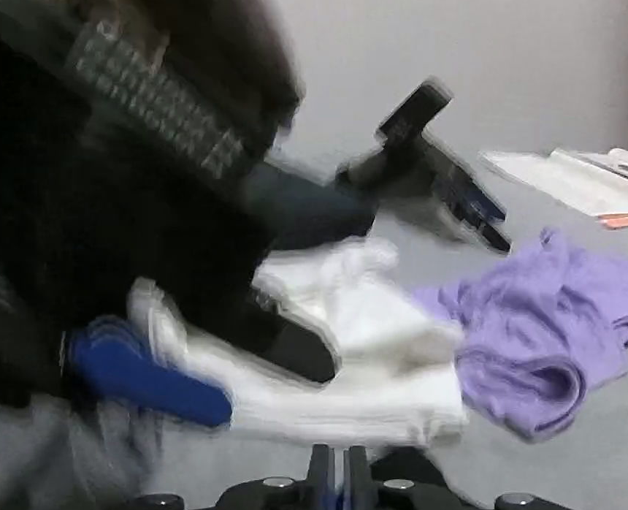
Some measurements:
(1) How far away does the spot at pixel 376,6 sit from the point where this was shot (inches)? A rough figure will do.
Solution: 55
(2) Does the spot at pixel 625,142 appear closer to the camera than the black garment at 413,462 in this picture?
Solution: No.
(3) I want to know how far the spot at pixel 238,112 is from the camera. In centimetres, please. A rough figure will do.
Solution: 37
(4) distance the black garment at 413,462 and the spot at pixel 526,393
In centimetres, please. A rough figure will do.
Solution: 9
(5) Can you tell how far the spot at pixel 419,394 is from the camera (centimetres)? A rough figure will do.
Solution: 28
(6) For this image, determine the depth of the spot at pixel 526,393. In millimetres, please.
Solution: 285
